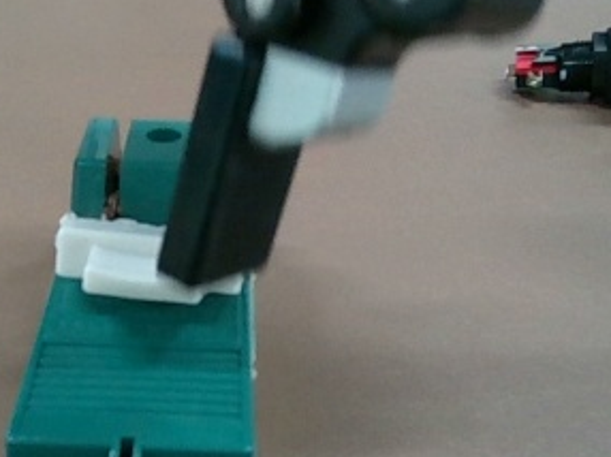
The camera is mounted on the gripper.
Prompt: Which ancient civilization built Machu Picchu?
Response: Machu Picchu was built by the Inca civilization.

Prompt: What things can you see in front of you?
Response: I can see a green block-like device with a white plastic piece across it, a black and red part at the upper right, and part of my gripper, over a plain brownish surface.

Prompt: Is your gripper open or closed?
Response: I can't tell from this view.

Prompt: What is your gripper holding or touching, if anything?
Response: Possibly the white plastic piece, but it's unclear.

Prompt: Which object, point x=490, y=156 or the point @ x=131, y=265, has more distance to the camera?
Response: point x=490, y=156

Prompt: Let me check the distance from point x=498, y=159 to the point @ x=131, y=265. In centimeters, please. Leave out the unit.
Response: 20.1

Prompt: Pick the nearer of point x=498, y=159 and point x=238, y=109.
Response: point x=238, y=109

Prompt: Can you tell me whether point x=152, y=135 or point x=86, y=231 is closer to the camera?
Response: point x=86, y=231

